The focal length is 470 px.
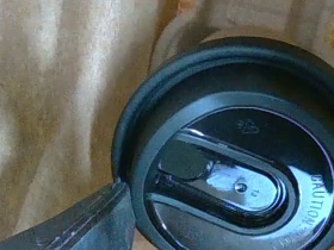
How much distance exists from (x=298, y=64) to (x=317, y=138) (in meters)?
0.024

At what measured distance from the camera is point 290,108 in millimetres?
131

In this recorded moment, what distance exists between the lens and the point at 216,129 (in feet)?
0.456

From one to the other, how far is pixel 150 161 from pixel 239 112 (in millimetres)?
30

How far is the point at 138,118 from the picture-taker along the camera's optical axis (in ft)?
0.493

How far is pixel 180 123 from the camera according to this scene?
5.45 inches

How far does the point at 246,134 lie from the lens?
0.138 m

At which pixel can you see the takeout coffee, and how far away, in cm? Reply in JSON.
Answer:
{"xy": [242, 173], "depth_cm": 13.9}

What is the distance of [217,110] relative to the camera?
0.137m

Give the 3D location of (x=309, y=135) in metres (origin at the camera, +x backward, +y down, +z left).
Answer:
(-0.132, 0.003, -0.041)

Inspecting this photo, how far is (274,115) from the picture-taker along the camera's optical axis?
0.134m

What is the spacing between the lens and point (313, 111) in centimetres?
13.1

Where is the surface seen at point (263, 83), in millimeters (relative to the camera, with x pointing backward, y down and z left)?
(-136, -12, -28)
